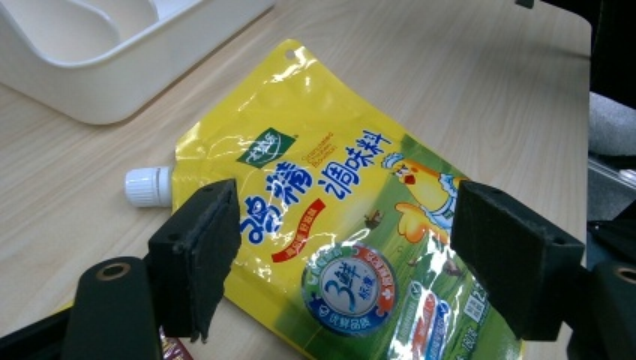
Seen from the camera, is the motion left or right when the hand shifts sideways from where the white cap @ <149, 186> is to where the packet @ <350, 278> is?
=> right
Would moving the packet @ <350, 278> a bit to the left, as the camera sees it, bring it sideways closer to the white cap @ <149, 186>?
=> yes
